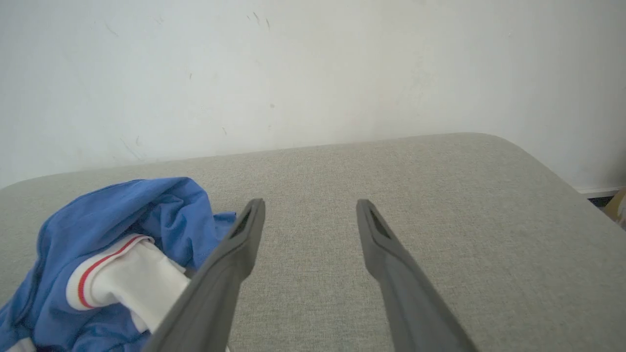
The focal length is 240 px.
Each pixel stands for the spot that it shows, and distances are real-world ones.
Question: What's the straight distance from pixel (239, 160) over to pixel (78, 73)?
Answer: Looks like 40.7 cm.

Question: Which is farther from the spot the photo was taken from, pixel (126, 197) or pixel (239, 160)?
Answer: Looks like pixel (239, 160).

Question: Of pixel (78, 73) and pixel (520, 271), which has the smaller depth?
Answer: That's pixel (520, 271).

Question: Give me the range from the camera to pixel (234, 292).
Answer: The depth is 7.8 cm.

